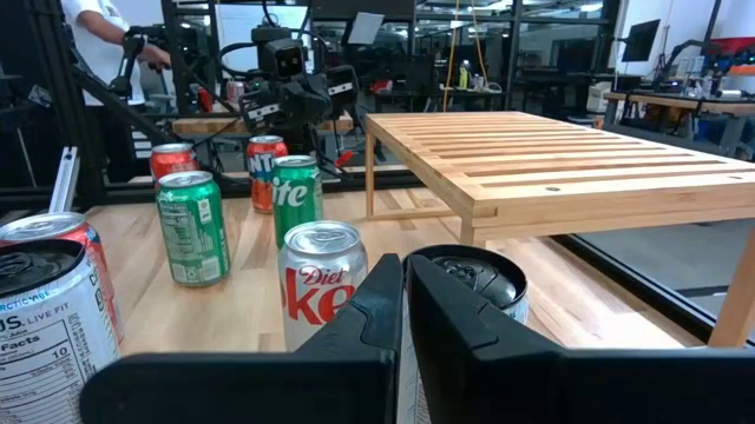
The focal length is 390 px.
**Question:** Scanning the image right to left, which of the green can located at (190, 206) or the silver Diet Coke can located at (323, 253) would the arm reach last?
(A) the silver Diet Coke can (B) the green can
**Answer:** (B)

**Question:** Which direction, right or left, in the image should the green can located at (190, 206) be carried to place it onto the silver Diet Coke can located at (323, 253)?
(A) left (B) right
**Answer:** (B)

